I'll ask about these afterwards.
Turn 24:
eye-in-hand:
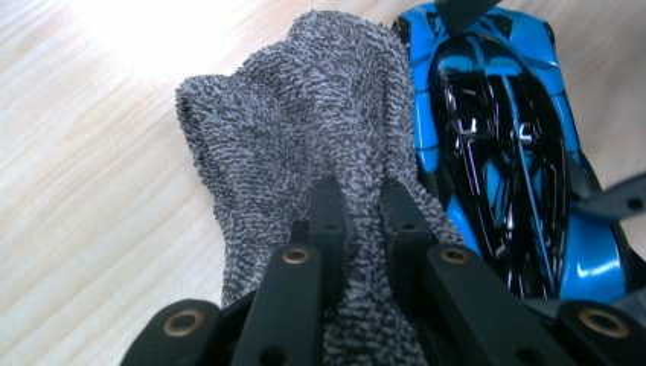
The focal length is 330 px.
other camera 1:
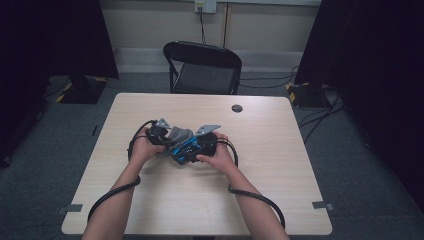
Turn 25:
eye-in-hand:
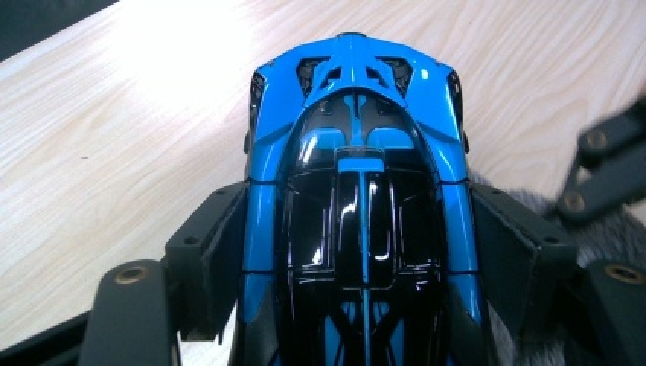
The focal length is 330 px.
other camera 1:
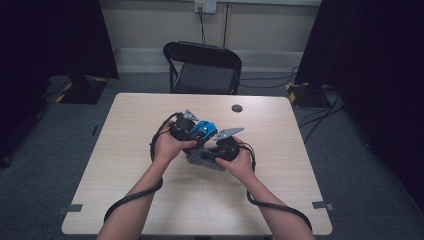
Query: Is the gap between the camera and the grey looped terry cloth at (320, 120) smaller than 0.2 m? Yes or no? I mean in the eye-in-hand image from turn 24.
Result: Yes
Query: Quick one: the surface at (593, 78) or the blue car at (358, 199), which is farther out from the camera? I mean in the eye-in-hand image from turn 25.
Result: surface at (593, 78)
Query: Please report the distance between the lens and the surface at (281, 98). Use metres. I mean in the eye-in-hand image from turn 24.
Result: 0.103
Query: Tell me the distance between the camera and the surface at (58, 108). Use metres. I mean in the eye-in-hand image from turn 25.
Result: 0.243
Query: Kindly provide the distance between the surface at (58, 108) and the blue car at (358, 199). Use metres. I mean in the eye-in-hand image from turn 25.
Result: 0.269
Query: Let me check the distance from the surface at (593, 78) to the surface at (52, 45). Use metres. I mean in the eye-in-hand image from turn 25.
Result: 0.441
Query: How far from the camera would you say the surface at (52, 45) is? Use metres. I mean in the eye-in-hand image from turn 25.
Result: 0.273
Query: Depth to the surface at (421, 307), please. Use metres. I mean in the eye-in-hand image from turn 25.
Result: 0.077
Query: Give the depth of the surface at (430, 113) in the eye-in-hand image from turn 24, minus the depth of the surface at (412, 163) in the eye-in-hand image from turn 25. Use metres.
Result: 0.034
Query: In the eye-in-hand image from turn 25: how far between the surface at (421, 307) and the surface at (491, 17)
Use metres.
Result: 0.305
